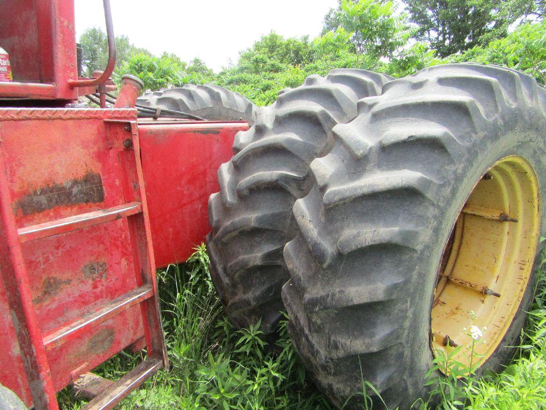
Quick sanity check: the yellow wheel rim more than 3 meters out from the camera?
No

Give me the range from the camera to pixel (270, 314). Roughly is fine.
2.4 meters

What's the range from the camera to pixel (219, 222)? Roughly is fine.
2.4 meters

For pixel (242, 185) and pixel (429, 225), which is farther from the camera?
Pixel (242, 185)

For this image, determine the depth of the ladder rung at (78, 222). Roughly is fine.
1.8 meters

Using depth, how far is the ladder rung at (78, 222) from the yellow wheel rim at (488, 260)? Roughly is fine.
1.8 meters

